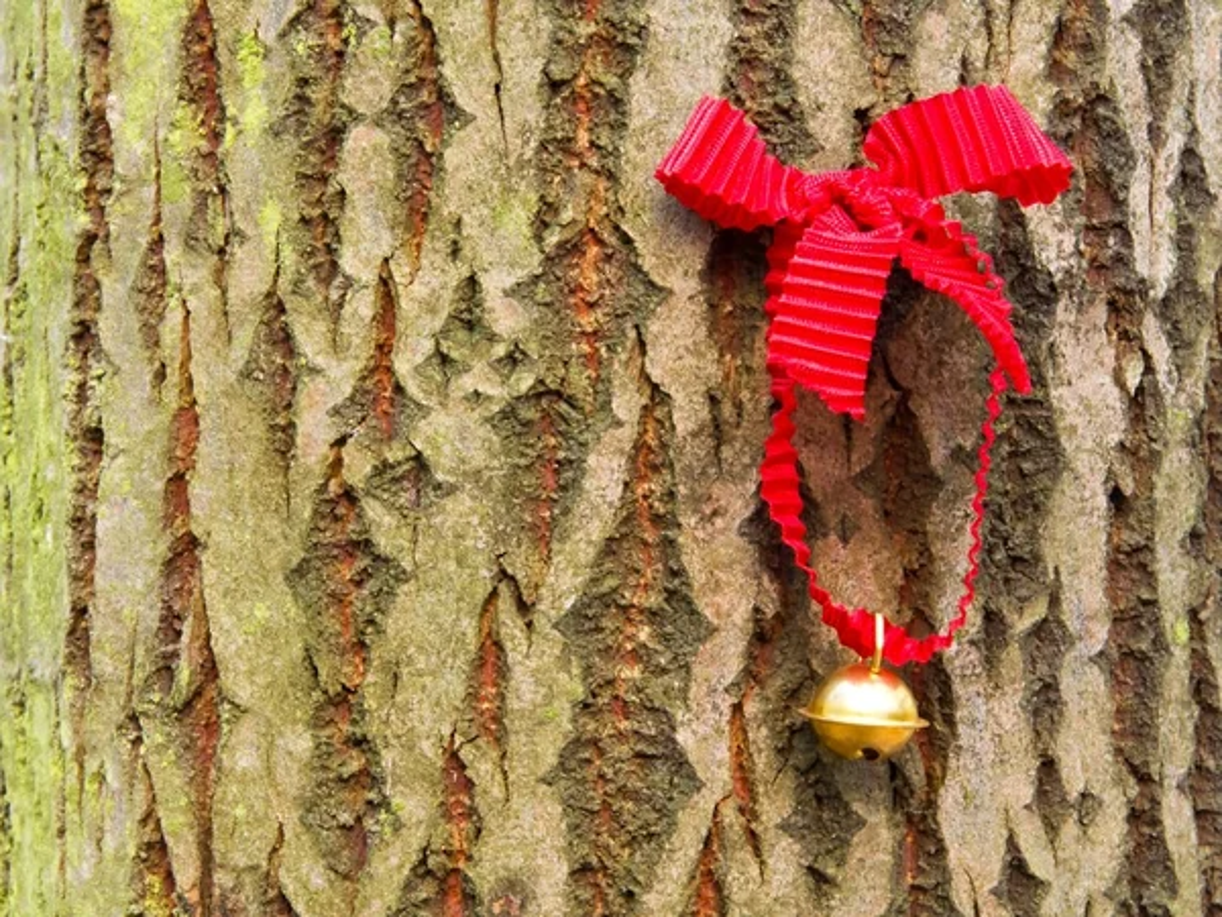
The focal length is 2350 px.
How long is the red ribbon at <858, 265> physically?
4.2 inches.

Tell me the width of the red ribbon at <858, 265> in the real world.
2.8 inches.

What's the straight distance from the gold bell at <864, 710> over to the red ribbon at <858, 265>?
3.5 inches.

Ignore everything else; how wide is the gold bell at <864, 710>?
1.1 inches.

